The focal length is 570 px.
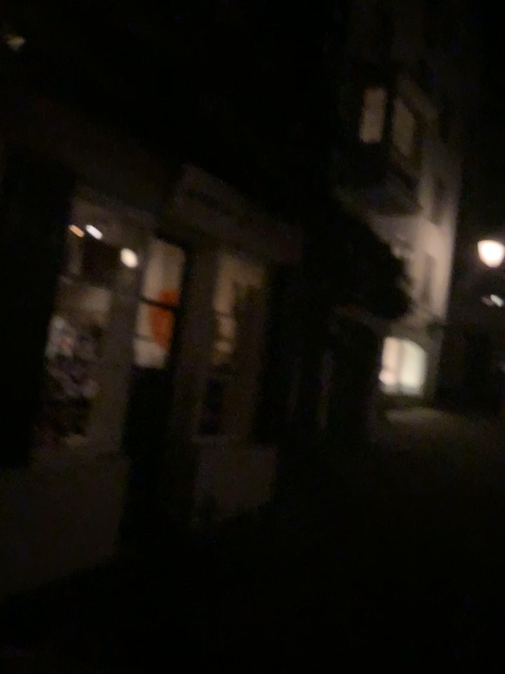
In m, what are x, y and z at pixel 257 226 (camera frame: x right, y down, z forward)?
(0.05, -0.86, 4.76)

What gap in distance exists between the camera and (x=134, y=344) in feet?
14.0

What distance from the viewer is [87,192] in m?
3.52

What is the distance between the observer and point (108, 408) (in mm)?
4023

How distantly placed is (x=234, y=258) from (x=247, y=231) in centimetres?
24

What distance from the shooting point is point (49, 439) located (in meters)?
3.49

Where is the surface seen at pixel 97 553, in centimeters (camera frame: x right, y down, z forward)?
(-102, 147, 377)

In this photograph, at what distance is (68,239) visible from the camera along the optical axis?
3.39 metres

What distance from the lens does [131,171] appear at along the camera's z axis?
373cm

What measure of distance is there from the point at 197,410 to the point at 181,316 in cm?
80

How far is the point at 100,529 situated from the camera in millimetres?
3785

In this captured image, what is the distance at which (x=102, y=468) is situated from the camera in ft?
12.6

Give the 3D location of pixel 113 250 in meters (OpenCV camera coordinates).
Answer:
(-0.93, -0.54, 3.84)

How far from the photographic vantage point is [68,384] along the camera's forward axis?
12.4 ft
